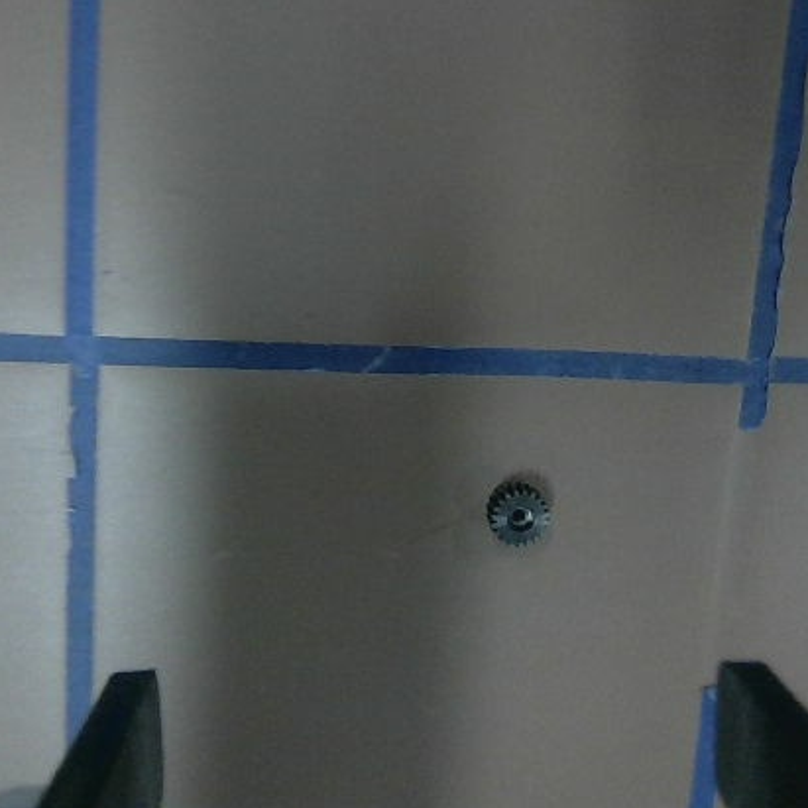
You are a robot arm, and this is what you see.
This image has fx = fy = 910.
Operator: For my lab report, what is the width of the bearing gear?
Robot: 23 mm
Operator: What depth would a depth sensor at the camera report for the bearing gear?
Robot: 333 mm
